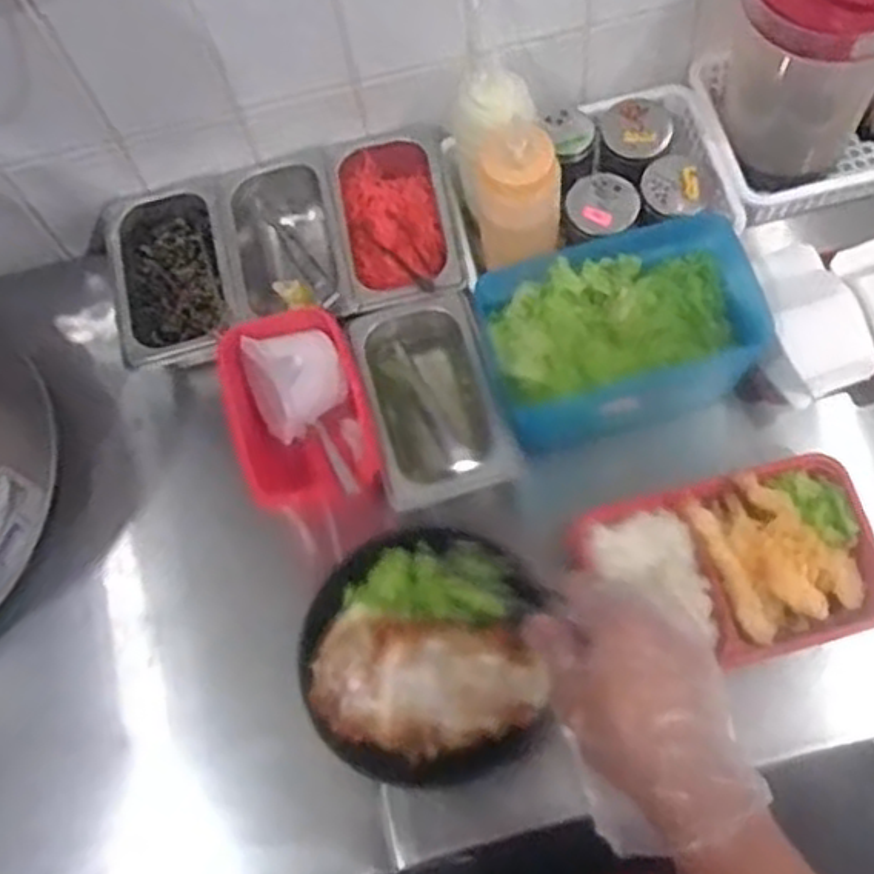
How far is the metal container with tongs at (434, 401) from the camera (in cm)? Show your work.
Endpoints: (400, 302), (464, 497)
Physical size ≈ 17.1 cm
Size in pixels = √((464 − 400)² + (497 − 302)²) = 205 px
Focal length ≈ 990 px
Distance = focal length × physical size ÷ size in pixels = 990 × 17.1 ÷ 205 = 82.6 cm
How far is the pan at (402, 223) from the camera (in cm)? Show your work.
Endpoints: (379, 138), (414, 295)
Physical size ≈ 14.6 cm
Size in pixels = √((414 − 379)² + (295 − 138)²) = 161 px
Distance = focal length × physical size ÷ size in pixels = 990 × 14.6 ÷ 161 = 89.8 cm
